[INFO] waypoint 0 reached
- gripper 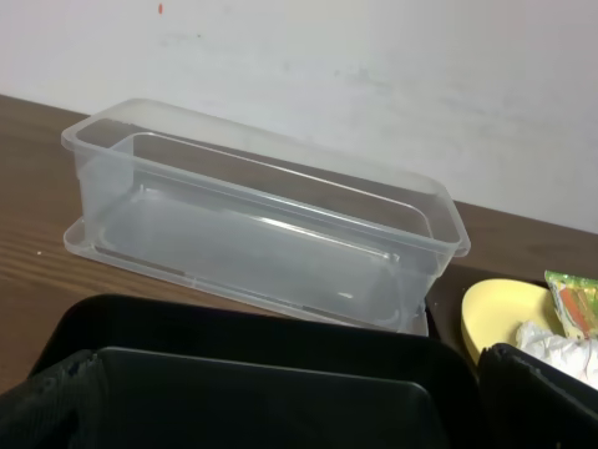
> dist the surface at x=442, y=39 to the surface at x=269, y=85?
Approximately 23.0 centimeters
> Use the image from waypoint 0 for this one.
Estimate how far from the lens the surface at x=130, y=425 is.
Approximately 23.3 centimeters
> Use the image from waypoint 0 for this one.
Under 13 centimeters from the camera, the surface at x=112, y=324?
No
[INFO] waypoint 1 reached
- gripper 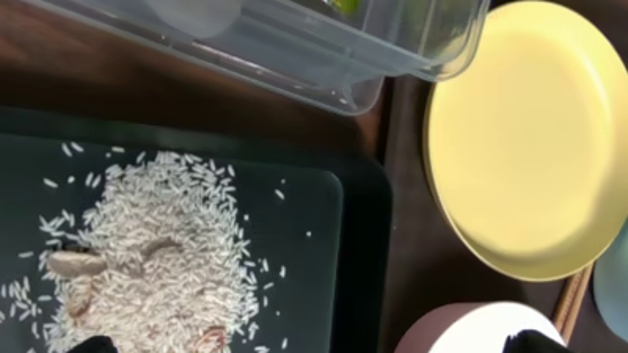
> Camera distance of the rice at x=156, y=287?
Approximately 25.3 centimeters
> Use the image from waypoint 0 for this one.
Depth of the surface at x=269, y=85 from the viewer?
Approximately 55.2 centimeters
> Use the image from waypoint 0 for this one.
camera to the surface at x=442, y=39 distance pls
Approximately 51.6 centimeters
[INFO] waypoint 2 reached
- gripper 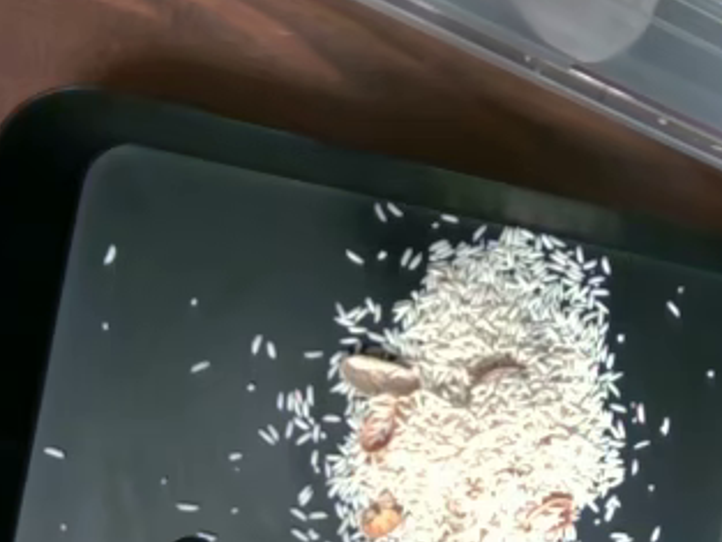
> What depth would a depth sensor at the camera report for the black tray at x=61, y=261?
Approximately 26.5 centimeters
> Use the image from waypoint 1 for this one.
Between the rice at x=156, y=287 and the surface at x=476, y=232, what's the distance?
Approximately 20.5 centimeters
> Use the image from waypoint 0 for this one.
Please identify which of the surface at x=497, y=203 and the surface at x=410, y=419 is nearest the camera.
The surface at x=410, y=419
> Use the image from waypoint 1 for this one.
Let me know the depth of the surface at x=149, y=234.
Approximately 26.0 centimeters
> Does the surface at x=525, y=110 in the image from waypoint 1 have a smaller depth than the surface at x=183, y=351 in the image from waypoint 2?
No
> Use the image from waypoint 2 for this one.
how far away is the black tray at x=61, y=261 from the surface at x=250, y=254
Approximately 5.9 centimeters
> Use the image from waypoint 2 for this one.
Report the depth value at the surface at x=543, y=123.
Approximately 26.7 centimeters
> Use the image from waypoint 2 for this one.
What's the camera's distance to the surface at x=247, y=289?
Approximately 26.5 centimeters
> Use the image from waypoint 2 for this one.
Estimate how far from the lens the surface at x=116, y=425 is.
Approximately 26.5 centimeters
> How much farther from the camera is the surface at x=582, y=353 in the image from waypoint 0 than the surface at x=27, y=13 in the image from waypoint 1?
8.7 centimeters
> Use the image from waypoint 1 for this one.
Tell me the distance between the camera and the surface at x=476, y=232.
Approximately 33.8 centimeters
